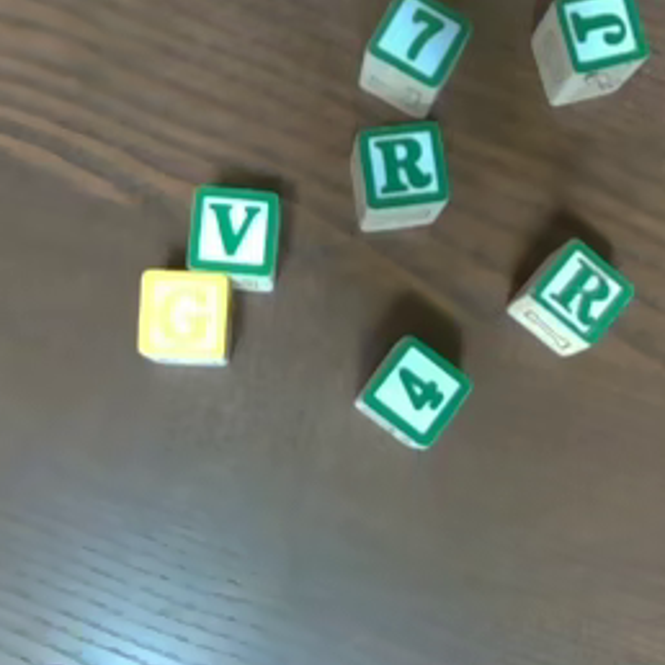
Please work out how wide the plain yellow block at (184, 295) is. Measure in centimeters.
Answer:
3.1 cm.
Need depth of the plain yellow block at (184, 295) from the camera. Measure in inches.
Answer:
11.5 in.
